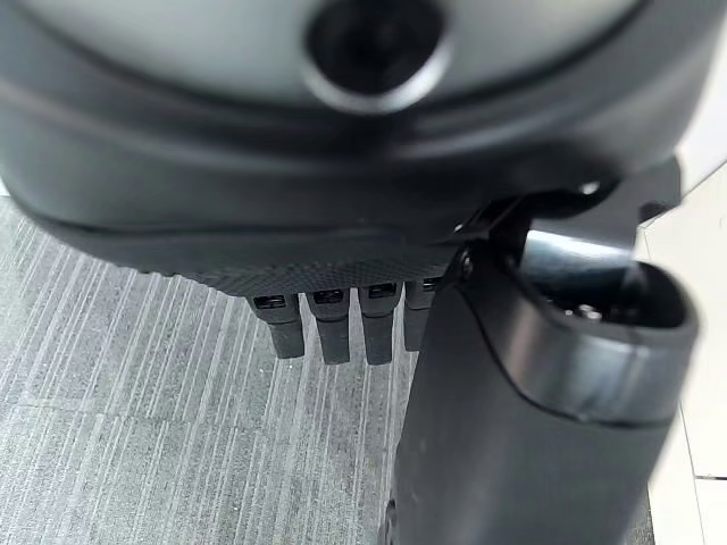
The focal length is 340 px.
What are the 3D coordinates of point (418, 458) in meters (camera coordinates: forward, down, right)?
(0.073, 0.037, 0.008)

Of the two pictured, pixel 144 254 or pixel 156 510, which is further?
pixel 156 510

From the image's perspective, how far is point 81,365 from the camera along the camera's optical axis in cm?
51.0

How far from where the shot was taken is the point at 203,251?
6.3cm

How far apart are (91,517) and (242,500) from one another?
191 mm

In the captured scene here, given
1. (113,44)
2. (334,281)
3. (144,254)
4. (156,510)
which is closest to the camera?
(113,44)

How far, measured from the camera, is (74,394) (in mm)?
492

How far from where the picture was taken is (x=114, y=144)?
0.150 ft

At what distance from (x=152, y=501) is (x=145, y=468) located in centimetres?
4.3

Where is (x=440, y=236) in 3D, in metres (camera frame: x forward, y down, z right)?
(0.067, -0.010, 0.012)

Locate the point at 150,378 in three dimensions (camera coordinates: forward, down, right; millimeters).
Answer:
(508, 137, -341)

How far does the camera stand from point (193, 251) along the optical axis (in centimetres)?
6.3

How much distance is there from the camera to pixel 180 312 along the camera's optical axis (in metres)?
0.554

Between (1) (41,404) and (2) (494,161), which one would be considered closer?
(2) (494,161)

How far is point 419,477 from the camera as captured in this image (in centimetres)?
7.2

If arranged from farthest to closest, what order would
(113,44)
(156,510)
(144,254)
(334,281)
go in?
1. (156,510)
2. (334,281)
3. (144,254)
4. (113,44)

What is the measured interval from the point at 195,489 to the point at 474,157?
0.564 meters

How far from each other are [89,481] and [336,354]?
0.516 metres

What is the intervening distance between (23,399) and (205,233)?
66.5 cm

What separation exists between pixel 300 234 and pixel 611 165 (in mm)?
53

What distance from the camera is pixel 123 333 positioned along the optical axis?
1.754ft

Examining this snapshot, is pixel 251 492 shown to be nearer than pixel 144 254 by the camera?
No

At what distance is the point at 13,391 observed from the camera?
1.594ft
